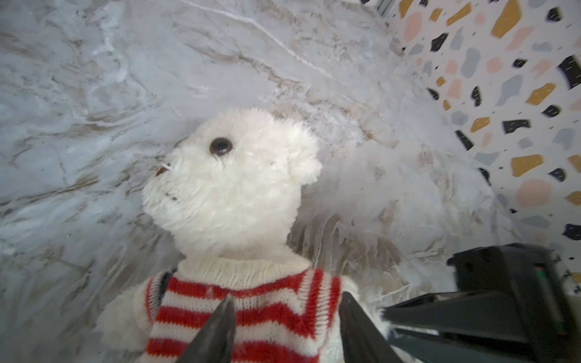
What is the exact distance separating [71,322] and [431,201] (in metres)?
0.490

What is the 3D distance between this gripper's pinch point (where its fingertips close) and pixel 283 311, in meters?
0.030

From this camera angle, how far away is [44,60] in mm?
235

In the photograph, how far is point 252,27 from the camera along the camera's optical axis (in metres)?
0.378

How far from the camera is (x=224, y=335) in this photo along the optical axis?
0.076m

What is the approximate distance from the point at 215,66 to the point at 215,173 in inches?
10.13

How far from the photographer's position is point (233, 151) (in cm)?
14.0

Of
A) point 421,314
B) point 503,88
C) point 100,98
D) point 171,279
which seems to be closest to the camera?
point 421,314

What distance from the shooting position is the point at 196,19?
338mm

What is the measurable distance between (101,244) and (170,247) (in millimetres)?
58

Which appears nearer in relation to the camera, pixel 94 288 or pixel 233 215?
pixel 233 215

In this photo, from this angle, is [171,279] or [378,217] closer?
[171,279]

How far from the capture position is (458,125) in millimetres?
539

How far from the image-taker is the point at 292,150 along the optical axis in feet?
0.530

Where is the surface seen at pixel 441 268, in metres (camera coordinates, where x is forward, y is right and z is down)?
(0.320, 0.243, 0.114)

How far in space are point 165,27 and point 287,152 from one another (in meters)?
0.314

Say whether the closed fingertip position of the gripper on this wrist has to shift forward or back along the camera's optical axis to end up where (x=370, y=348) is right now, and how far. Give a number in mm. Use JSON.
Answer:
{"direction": "back", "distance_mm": 31}

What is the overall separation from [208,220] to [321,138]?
0.248 metres

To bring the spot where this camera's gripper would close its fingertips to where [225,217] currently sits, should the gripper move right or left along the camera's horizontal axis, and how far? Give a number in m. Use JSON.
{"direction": "left", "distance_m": 0.040}

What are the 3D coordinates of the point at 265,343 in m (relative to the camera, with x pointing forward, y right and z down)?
(0.117, -0.012, 0.082)

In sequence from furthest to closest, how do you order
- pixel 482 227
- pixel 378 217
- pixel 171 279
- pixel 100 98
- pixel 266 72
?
pixel 482 227
pixel 266 72
pixel 378 217
pixel 100 98
pixel 171 279

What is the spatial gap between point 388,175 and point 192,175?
329 millimetres

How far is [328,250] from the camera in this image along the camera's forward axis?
0.267 m

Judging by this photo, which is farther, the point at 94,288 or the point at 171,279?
the point at 94,288

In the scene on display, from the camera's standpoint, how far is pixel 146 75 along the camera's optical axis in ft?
0.888

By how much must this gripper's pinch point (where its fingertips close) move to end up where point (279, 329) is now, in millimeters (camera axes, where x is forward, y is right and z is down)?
(23, -4, 24)

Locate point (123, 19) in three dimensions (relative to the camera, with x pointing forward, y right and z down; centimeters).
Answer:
(29.1, -23.2, -22.9)
